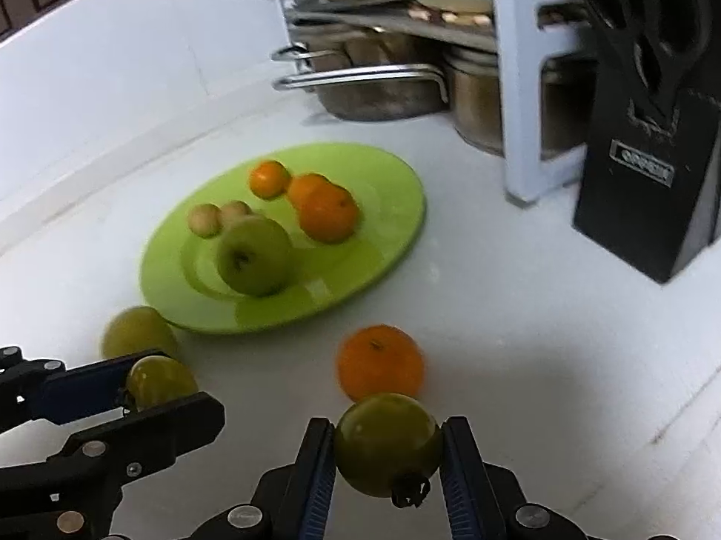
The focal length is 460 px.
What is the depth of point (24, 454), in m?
0.233
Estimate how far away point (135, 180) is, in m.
0.492
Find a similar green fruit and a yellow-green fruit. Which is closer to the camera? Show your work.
Similar green fruit: at (387, 441), depth ≈ 10.8 cm
Yellow-green fruit: at (156, 381), depth ≈ 13.6 cm
Comparison: 10.8 < 13.6
Closer to the camera: similar green fruit
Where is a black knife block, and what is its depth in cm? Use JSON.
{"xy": [662, 190], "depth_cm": 21.9}
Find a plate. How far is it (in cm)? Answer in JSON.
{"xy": [181, 284], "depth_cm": 30.6}
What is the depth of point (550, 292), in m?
0.261
